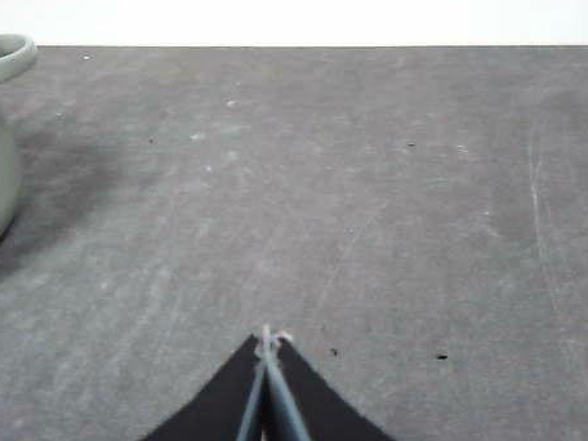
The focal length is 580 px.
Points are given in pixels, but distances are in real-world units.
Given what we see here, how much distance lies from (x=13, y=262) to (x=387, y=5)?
0.53 metres

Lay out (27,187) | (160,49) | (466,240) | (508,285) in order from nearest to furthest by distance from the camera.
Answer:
1. (508,285)
2. (466,240)
3. (27,187)
4. (160,49)

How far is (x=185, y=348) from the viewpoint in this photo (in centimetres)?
29.3

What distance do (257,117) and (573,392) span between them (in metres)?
0.37

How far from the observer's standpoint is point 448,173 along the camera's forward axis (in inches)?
17.63

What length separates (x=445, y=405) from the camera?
263mm

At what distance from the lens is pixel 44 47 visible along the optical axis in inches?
29.66

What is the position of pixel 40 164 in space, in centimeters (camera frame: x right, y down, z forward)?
(-20.8, -4.6, 47.2)

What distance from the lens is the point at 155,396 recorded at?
0.877ft

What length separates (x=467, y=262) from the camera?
353mm

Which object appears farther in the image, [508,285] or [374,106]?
[374,106]

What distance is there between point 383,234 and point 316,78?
0.31 m

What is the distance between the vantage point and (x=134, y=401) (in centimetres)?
26.5

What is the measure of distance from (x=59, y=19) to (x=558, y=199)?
2.091 ft

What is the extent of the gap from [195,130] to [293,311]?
26.0cm

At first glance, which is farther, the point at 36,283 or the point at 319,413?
the point at 36,283

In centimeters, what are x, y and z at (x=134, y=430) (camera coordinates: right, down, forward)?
(-7.0, 9.2, 25.2)

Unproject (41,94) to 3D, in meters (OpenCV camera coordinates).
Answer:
(-0.265, -0.132, 0.607)

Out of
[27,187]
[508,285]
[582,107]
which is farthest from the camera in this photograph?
[582,107]

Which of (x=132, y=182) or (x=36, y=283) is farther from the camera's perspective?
(x=132, y=182)

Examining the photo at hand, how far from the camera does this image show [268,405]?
4.61 inches

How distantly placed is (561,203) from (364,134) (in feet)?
0.56

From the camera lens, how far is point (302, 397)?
0.10 meters
